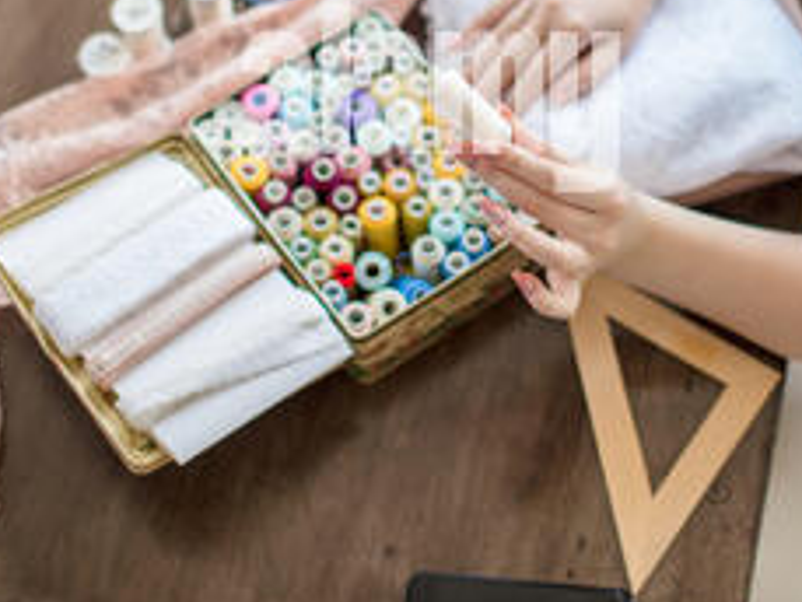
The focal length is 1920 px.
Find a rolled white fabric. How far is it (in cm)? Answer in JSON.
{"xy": [229, 348], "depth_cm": 139.8}
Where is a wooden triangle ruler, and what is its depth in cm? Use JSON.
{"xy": [621, 432], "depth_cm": 144.4}
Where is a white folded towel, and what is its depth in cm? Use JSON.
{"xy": [670, 68], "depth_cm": 154.3}
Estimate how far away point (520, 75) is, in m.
1.54
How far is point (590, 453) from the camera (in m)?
1.44
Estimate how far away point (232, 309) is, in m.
1.42
